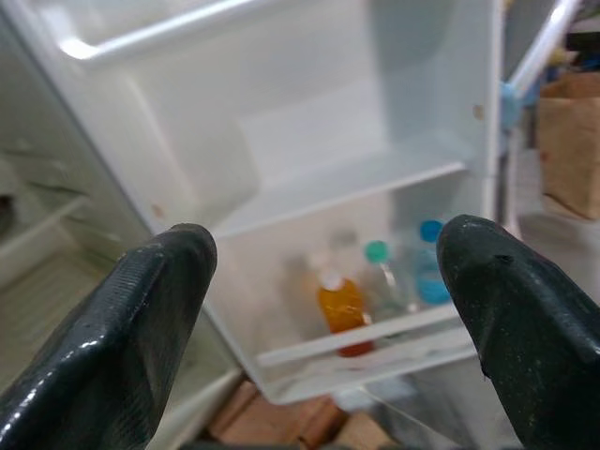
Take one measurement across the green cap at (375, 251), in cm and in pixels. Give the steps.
Actual span ~ 3.1 cm
Endpoints: (365, 251), (388, 251)
Apparent span = 388 - 365 = 23 px
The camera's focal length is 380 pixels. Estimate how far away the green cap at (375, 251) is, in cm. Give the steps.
Distance from the camera = focal length * actual span / apparent span = 380 * 3.1 / 23 = 51.2 cm
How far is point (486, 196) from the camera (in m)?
0.403
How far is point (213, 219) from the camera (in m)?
0.443
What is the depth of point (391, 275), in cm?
53.8
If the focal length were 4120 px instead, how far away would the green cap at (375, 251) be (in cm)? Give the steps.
Distance from the camera = focal length * actual span / apparent span = 4120 * 3.1 / 23 = 555.3 cm
